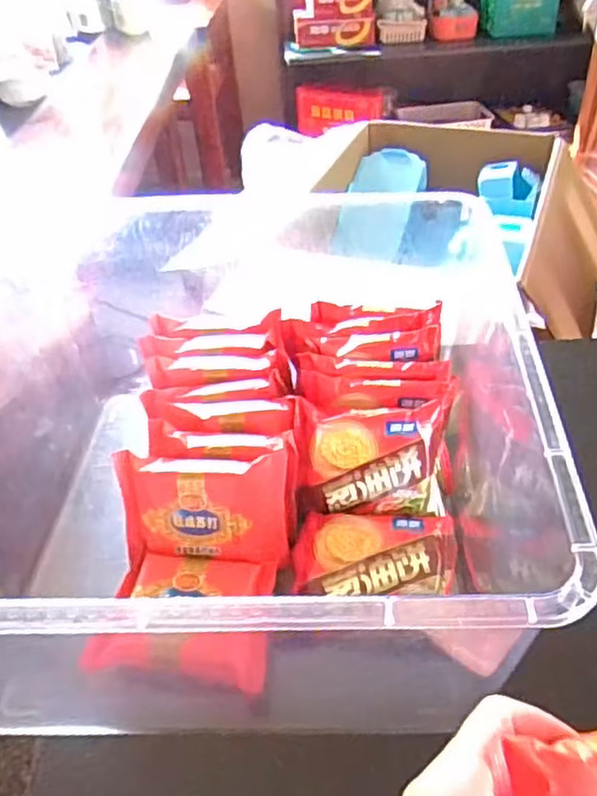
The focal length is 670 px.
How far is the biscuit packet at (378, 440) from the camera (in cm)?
40.4
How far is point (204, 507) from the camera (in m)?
0.370
